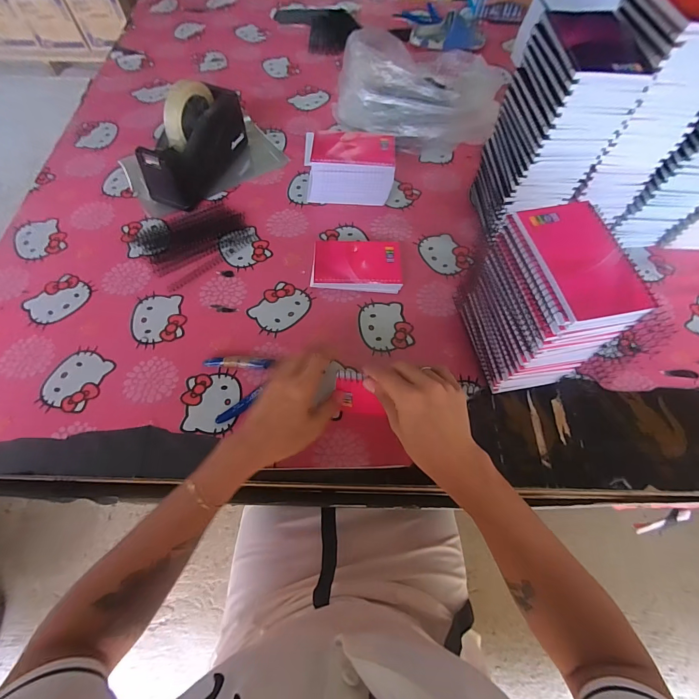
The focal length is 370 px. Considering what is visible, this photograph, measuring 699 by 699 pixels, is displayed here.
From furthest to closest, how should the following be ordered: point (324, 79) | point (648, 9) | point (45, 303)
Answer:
point (324, 79)
point (45, 303)
point (648, 9)

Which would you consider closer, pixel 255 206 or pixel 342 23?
pixel 255 206

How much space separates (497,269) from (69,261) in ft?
2.030

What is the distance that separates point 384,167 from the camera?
58.2cm

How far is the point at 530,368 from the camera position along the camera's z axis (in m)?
0.401

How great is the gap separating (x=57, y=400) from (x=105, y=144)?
1.722 ft

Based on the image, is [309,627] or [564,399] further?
[564,399]

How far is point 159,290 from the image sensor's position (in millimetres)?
543

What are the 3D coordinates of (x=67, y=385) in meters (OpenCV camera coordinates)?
(-0.361, 0.046, 0.471)

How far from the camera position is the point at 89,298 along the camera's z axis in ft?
1.755

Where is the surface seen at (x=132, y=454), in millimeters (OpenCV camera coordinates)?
(-257, 125, 436)

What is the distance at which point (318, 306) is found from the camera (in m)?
0.536

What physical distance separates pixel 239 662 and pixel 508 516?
9.47 inches

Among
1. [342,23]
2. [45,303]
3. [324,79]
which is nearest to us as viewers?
[45,303]

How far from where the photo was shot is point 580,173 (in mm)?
482

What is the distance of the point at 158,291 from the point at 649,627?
1.673 metres

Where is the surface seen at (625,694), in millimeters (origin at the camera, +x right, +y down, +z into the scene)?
(193, 242, 258)

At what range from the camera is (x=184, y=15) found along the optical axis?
96.6 centimetres

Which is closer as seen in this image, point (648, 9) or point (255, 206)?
point (648, 9)

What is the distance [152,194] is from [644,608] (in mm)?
1757

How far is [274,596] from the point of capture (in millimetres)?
498

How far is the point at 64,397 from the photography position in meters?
0.463

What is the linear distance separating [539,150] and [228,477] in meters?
0.511
